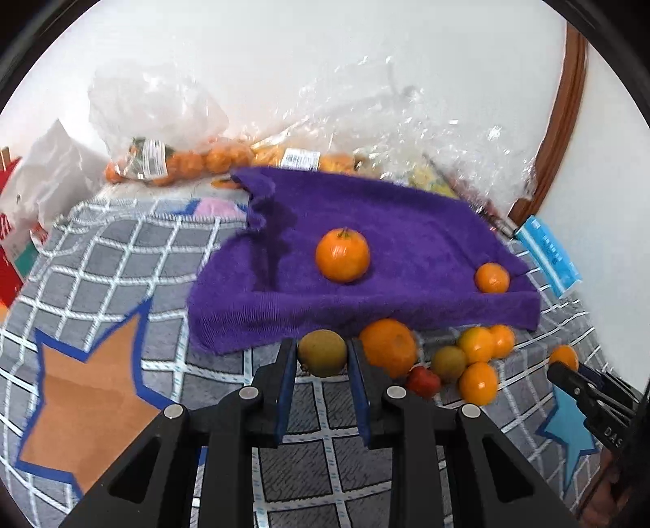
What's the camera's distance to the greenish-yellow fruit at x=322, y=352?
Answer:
10.9 cm
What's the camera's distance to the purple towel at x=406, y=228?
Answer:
30.2 cm
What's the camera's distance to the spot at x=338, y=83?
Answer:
28.3 cm
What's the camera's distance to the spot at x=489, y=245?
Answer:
29.5 cm
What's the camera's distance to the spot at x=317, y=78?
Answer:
27.7 cm
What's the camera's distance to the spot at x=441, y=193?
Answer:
36.3 cm
